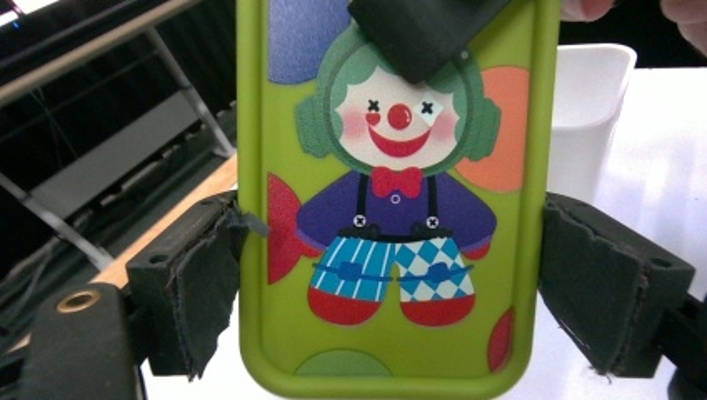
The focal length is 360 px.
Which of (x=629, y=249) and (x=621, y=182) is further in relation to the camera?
(x=621, y=182)

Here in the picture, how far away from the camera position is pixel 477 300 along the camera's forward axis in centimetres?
9.3

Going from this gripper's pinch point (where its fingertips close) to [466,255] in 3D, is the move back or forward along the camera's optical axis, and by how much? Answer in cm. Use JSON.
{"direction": "back", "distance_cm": 2.1}

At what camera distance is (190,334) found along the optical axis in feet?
0.212

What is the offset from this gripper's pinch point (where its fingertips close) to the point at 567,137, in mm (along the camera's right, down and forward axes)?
(107, -41, 83)

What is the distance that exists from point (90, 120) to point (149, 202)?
448mm

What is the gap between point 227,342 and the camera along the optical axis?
27.8 centimetres

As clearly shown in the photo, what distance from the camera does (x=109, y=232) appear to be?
5.625 ft

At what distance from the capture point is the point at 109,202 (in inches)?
76.08

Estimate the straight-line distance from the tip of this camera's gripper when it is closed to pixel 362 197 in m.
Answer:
0.023

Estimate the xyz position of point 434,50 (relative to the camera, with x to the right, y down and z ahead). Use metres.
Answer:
(0.018, -0.033, 0.080)

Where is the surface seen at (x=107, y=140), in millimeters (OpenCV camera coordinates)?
(-997, -241, 1461)

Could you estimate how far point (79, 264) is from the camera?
1.599 metres

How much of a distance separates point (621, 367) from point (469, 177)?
0.047 metres

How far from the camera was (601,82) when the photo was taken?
244 mm

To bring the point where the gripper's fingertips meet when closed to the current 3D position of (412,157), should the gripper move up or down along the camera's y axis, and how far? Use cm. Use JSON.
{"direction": "up", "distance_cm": 1.7}

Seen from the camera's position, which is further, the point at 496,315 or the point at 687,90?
the point at 687,90

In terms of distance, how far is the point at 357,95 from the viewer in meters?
0.089

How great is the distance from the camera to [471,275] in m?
0.092

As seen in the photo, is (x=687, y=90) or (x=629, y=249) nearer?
(x=629, y=249)

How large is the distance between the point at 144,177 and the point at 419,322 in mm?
2267

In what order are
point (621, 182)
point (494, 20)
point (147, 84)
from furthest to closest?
point (147, 84)
point (621, 182)
point (494, 20)

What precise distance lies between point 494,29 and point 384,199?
0.156 feet

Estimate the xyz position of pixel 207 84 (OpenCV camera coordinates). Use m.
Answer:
(-0.874, -0.701, 2.177)

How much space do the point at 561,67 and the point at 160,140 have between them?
1717 millimetres

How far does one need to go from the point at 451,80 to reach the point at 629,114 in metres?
0.328

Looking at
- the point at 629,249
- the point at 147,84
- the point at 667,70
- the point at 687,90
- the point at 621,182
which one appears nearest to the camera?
the point at 629,249
